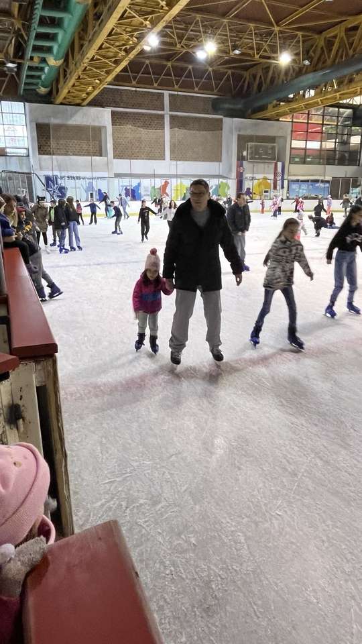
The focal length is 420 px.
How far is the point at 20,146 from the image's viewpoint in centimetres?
1975

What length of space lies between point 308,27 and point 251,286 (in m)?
15.2

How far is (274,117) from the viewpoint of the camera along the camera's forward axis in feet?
80.2

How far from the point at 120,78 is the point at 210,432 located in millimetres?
23029

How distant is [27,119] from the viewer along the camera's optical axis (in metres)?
19.5

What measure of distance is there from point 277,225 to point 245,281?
9.70 m

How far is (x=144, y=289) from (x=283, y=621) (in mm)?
2612

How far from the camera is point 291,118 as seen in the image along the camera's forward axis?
26.2 m

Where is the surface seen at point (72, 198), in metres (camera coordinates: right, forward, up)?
(-2.91, 11.18, 3.29)

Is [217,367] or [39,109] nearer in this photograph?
[217,367]

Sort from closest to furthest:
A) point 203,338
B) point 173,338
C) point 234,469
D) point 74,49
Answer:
point 234,469, point 173,338, point 203,338, point 74,49

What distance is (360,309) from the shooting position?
5324 millimetres

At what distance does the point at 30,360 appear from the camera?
1.27 meters

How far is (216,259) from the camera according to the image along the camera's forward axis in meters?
3.21

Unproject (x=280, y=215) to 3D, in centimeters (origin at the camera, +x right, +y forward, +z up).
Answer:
(484, 2033, 517)

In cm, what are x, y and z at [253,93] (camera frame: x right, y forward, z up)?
(397, 2300, 1256)

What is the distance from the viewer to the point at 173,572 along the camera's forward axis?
1.58 m

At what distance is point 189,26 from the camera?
51.4ft

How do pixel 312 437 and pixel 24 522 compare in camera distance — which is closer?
pixel 24 522

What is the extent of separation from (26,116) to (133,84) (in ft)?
18.7

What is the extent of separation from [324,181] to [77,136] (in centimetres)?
1445

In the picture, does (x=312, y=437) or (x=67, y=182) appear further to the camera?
(x=67, y=182)

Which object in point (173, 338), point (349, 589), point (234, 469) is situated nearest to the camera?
point (349, 589)
